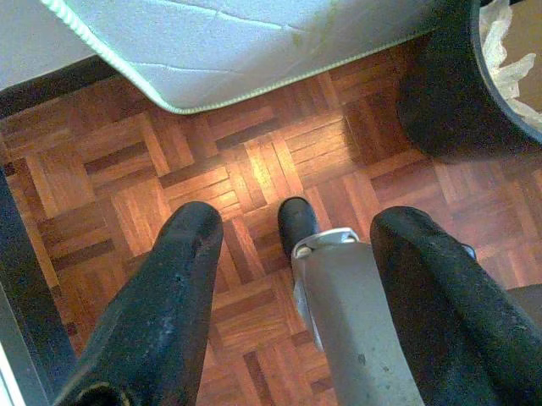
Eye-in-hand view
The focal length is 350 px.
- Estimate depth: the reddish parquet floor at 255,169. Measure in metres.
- ~0.648 metres
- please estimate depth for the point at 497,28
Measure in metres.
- ~0.471 metres
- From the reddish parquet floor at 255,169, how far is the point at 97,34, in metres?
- ~0.384 metres
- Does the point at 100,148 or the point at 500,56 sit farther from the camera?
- the point at 100,148
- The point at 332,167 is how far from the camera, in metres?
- ~0.650 metres
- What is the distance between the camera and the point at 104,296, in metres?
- ~0.646 metres
